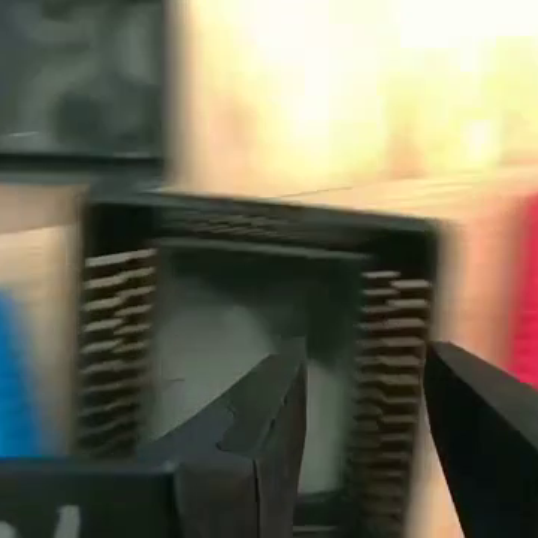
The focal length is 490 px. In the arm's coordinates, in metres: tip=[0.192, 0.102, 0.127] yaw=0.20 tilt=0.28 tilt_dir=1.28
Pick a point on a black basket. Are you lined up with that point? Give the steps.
Black basket: at (254, 299)
Spot straight below the gripper: (322, 294)
Gap right in the picture: about -0.027 m
Gap up in the picture: about -0.003 m
Picture right, in the arm's axes = (cos(yaw), sin(yaw)) = (cos(0.20), sin(0.20)) = (0.980, 0.199)
Picture up, in the arm's axes = (-sin(yaw), cos(yaw)) = (-0.199, 0.980)
Move = gap right * picture right + gap up * picture up = -0.027 * (0.980, 0.199) + (-0.003) * (-0.199, 0.980) = (-0.026, -0.008) m
Target = tip + move = (0.192, 0.102) + (-0.026, -0.008) = (0.166, 0.094) m
Length of the move = sqrt((-0.026)^2 + (-0.008)^2) = 0.027 m
Lined up (within 0.02 m)? 0.027 >= 0.02, so no
